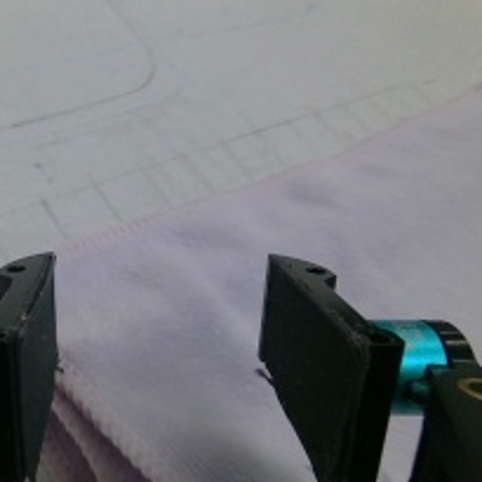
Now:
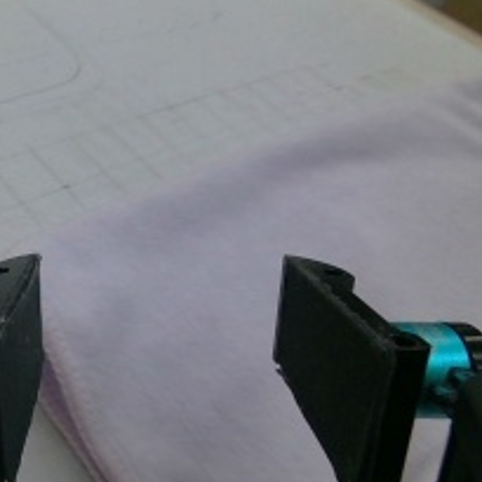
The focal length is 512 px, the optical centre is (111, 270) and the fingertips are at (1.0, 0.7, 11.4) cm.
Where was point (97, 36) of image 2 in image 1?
[175, 27]
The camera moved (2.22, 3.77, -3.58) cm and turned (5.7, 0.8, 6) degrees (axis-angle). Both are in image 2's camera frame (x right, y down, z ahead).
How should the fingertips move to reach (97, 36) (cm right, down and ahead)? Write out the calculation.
Match in image 1: (175, 27)
Lens distortion: small
Without the rotation = (175, 27) rotated by (-5.7, -0.8, -6) degrees = (143, 82)
Parallax in x = 143 − 97 = 46 px
Pixels from centre = 143 − 111 = 32 px
Depth = (focal length × move right − pixels from centre × move ahead) / parallax = (512 × 2.22 − 32 × (-3.58)) / 46 = (1136.64 − (-114.56)) / 46 = 1251.2 / 46 = 27.2 cm
Right of the camera = (x − centre x) × depth / focal length = (97 − 111) × 27.2 / 512 = -0.7 cm
Down from the camera = (y − centre y) × depth / focal length = (36 − 270) × 27.2 / 512 = -12.4 cm
From the fingertips = (right, down, depth) − fingertips = (-0.7, -12.4, 27.2) − (1.0, 0.7, 11.4) = (-1.7, -13.1, 15.8) cm
Would the fingertips close on that exact spot? no
